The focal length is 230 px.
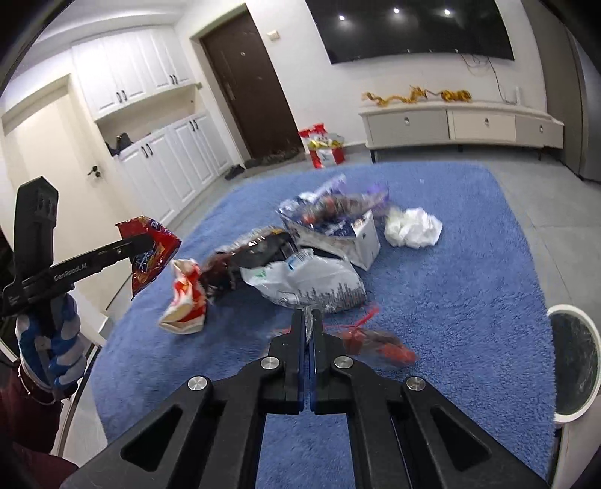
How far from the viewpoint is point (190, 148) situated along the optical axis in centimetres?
207.0

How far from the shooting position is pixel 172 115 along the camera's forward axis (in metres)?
1.952

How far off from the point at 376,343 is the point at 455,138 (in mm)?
1735

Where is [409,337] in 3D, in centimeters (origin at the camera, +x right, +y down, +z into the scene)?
(8.4, 6.5, 16.6)

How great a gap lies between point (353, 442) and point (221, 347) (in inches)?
8.03

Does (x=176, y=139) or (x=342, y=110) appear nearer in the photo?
(x=342, y=110)

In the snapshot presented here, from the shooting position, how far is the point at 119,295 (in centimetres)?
148.1

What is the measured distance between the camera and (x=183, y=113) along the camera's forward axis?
210.6 centimetres

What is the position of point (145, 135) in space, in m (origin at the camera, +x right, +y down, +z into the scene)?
(-1.616, -1.218, 1.682)

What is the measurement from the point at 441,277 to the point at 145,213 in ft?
7.081

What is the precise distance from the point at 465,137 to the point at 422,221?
162.0 centimetres

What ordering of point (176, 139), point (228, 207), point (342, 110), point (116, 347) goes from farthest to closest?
1. point (176, 139)
2. point (342, 110)
3. point (228, 207)
4. point (116, 347)

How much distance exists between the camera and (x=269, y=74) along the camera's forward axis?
6.501 ft

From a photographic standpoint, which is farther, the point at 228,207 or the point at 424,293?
the point at 228,207

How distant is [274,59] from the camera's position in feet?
4.622

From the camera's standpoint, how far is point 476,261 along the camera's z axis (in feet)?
0.617

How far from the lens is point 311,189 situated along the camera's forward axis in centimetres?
42.0

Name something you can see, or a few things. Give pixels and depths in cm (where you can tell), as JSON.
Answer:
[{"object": "white crumpled wad", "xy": [413, 226], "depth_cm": 22.5}, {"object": "round white bin", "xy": [575, 361]}, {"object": "purple-printed carton", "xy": [338, 222], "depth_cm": 24.4}, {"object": "white-and-red paper bag", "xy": [184, 301], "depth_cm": 24.4}, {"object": "clear plastic wrapper", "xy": [372, 339]}, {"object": "brown snack bag", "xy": [248, 256], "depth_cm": 23.0}]
